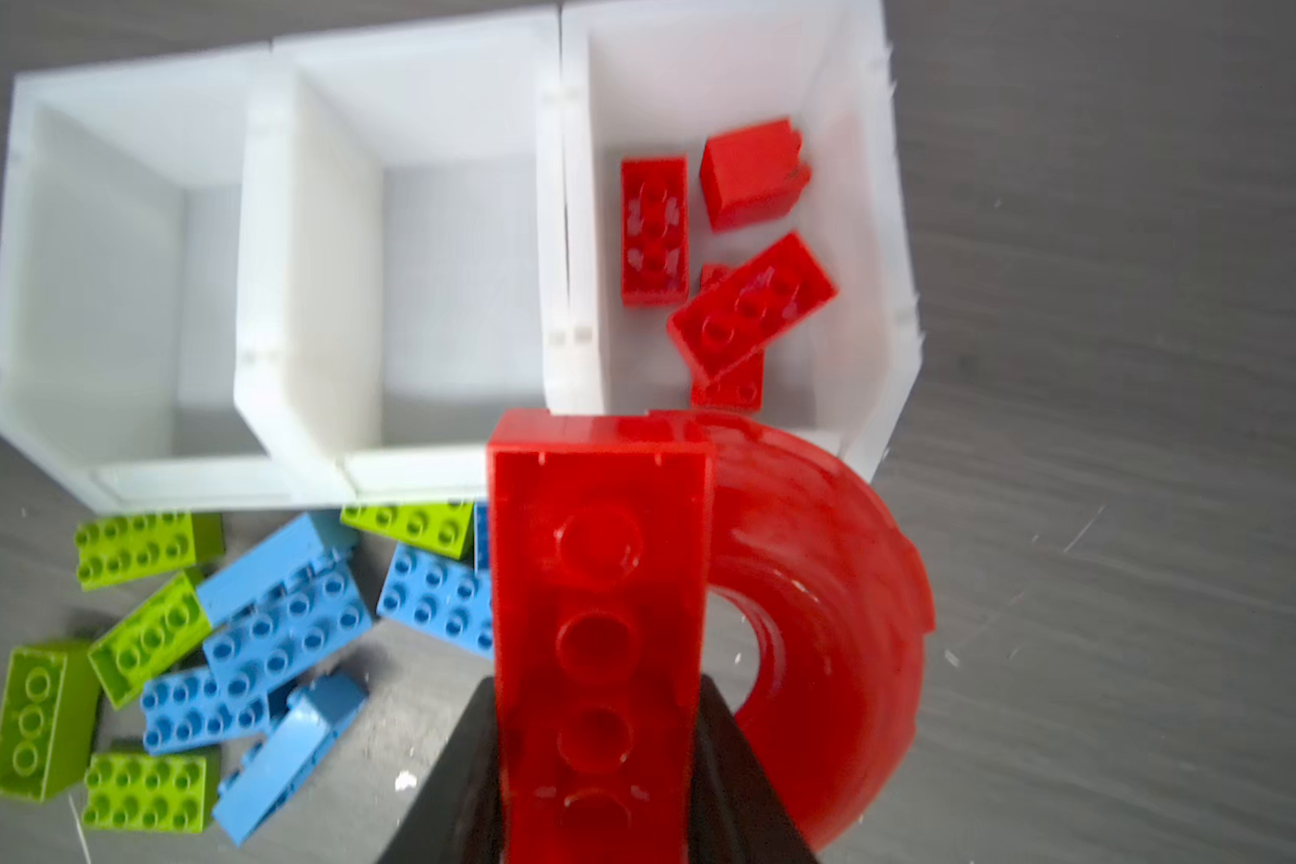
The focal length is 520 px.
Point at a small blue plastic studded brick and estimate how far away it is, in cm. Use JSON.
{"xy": [192, 717], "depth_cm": 24.5}
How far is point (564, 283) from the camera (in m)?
0.189
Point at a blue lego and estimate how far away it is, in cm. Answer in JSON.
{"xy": [316, 540], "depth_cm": 23.8}
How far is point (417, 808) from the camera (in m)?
0.064
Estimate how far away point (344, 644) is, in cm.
24.0
